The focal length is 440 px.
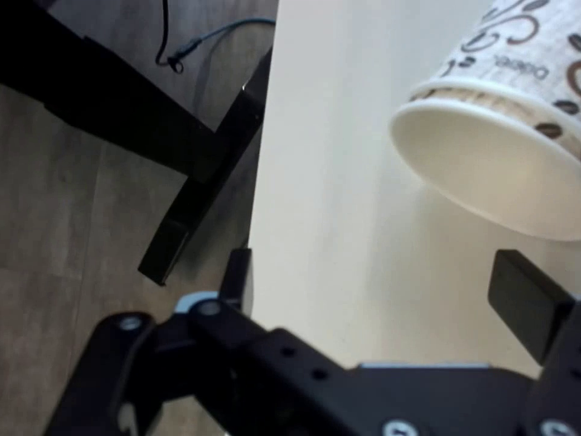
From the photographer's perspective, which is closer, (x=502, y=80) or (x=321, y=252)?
(x=502, y=80)

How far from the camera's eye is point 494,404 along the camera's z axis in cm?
8.5

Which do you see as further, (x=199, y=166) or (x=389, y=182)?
(x=199, y=166)

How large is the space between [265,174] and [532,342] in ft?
0.518

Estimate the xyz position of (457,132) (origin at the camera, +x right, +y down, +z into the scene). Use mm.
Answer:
(70, -36, 187)

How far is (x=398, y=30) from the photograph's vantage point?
24.3 cm

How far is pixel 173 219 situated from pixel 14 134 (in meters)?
0.652

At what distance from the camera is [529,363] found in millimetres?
220

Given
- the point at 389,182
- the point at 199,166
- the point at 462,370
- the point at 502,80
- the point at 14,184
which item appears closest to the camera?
the point at 462,370

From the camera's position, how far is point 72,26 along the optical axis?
126.9 centimetres

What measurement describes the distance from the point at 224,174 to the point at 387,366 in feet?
3.279

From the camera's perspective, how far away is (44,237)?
1286 mm

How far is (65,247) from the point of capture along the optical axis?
1272 millimetres

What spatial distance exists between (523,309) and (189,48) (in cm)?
123.1

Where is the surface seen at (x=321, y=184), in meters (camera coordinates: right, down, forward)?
(0.017, -0.018, 0.245)

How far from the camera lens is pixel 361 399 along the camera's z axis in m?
0.075

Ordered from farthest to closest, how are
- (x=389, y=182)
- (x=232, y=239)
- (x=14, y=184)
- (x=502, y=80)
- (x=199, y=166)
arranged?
(x=14, y=184), (x=232, y=239), (x=199, y=166), (x=389, y=182), (x=502, y=80)

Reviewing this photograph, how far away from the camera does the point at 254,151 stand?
1.198 metres

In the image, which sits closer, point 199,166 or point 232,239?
point 199,166

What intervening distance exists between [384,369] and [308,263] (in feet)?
0.481

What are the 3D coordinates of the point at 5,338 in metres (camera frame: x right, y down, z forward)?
(-0.833, 0.354, 1.294)

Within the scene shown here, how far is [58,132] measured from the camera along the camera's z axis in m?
1.296

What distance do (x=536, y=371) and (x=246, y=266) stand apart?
6.57 inches
